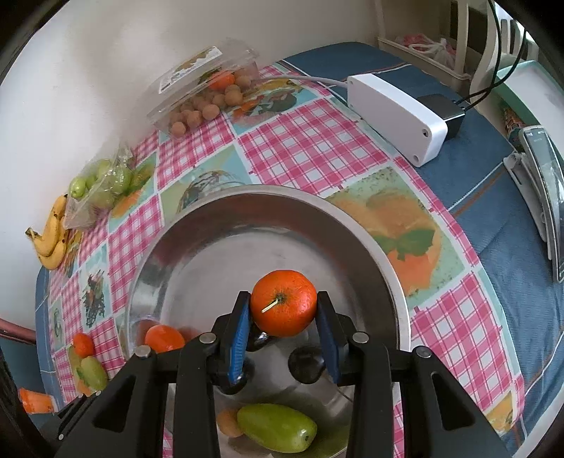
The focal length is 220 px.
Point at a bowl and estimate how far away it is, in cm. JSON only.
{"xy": [238, 234], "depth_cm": 18.2}
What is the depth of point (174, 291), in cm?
18.4
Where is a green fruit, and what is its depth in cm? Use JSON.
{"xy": [273, 417], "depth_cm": 10.5}
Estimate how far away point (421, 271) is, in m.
0.134
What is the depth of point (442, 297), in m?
0.123
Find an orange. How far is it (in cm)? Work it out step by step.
Location: (294, 295)
Endpoints: (250, 303), (316, 303)
Span in the image = 316 - 250 = 66 px
True span: about 3.3 cm
Distance from the camera = focal length * true span / span in the image = 220 * 3.3 / 66 = 11.0 cm
